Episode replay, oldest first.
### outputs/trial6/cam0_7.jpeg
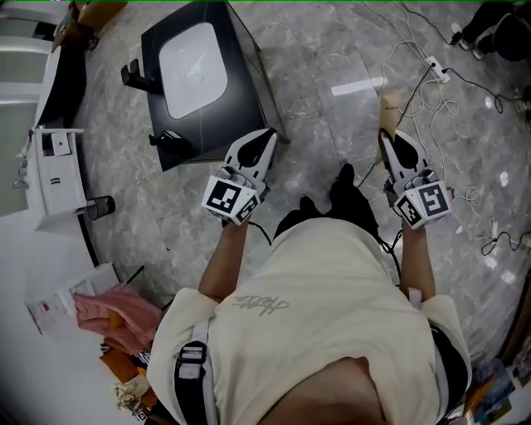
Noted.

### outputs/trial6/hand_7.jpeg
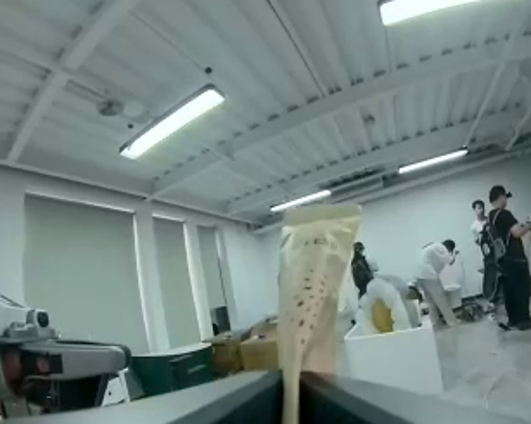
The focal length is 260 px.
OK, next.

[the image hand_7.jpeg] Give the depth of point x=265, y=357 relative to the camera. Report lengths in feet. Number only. 10.5
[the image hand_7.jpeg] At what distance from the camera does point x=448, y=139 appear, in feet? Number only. 11.7
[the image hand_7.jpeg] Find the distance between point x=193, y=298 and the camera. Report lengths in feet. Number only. 14.3
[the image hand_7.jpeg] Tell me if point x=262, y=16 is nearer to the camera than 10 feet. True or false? True
